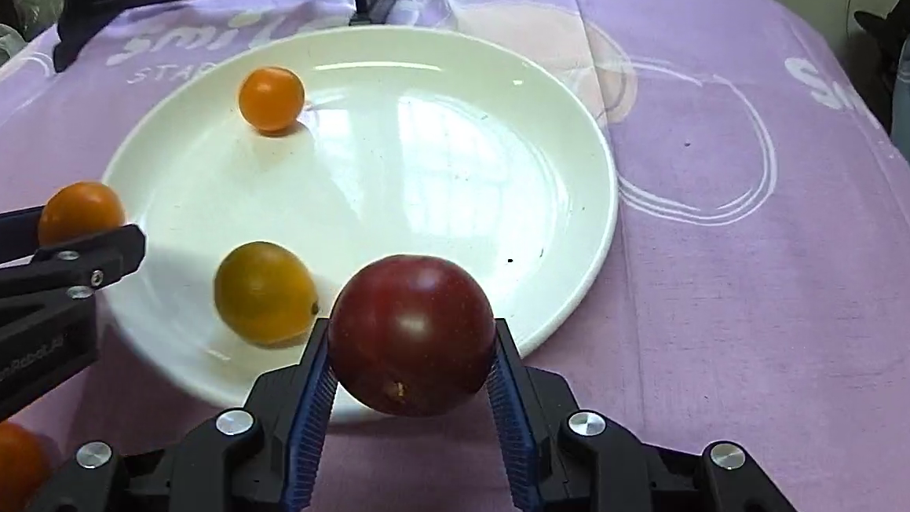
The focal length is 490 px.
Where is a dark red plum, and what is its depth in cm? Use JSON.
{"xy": [411, 334], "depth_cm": 9.7}
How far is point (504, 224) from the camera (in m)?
0.22
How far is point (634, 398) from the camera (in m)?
0.16
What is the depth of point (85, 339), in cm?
9.3
